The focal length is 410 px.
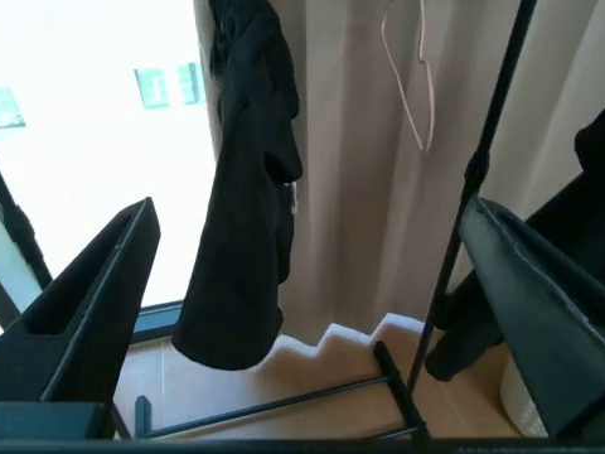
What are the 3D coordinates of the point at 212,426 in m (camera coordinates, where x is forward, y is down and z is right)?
(1.166, 0.577, -0.261)

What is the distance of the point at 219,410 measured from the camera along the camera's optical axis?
3.940ft

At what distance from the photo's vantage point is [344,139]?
950mm

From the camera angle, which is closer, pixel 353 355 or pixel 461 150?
pixel 461 150

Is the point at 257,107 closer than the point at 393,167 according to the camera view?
Yes

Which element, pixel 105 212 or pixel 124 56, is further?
pixel 105 212

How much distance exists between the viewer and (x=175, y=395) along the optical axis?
1.24 m

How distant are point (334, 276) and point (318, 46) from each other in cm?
69.4

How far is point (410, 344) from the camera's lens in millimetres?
1399

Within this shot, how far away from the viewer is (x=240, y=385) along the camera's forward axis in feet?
4.15

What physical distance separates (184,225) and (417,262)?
0.72 m

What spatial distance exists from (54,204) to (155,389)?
24.69 inches

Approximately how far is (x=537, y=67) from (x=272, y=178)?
801 mm

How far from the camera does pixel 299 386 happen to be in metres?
1.27

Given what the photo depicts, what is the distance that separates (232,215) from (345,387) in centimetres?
100.1

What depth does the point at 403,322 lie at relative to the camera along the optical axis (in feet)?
4.78

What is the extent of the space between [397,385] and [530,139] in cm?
78.3

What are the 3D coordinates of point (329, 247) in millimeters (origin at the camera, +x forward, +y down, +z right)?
(1144, 58, 73)

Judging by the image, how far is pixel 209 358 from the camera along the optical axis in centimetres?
56.9

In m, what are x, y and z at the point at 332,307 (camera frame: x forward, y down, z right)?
(1.330, 0.259, 0.093)

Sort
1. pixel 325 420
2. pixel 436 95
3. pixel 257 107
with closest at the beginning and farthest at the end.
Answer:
pixel 257 107 < pixel 436 95 < pixel 325 420

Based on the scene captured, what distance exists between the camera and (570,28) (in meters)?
0.88

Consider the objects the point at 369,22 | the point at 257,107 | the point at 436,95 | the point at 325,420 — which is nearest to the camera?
the point at 257,107
